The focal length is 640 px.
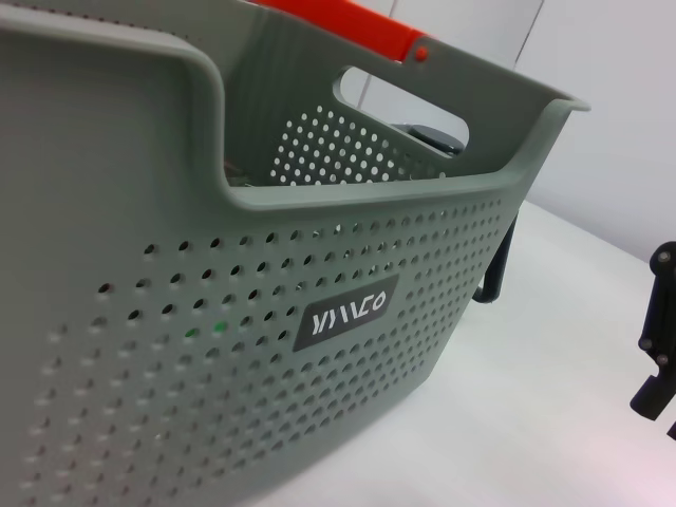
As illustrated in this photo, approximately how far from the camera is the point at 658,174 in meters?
0.842

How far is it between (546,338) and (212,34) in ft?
1.150

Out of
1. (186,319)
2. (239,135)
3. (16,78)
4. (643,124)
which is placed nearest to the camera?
(16,78)

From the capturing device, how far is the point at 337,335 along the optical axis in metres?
0.253

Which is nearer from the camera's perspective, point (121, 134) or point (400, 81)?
point (121, 134)

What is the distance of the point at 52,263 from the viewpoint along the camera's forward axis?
0.145 metres

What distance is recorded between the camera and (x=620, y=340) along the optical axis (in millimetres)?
582

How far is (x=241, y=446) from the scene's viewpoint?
0.808 ft

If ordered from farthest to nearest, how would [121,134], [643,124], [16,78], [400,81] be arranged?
[643,124]
[400,81]
[121,134]
[16,78]

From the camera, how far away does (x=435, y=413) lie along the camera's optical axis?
15.38 inches

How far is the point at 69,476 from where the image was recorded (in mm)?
187

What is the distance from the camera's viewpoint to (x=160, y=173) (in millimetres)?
150

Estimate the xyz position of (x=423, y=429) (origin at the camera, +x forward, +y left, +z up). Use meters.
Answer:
(0.373, -0.053, -0.099)

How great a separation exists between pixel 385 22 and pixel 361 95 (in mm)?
209

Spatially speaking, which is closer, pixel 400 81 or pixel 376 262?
pixel 376 262

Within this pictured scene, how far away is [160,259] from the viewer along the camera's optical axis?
0.545ft

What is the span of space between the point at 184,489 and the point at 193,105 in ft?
0.486

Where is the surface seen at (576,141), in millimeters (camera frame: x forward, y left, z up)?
(895, -338, 161)

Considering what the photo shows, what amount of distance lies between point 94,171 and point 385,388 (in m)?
0.224

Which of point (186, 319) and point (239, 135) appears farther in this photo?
point (239, 135)

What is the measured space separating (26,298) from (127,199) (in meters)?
0.031

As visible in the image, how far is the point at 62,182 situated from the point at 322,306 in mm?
115

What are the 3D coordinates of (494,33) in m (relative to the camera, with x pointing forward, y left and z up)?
(0.808, -0.203, 0.280)
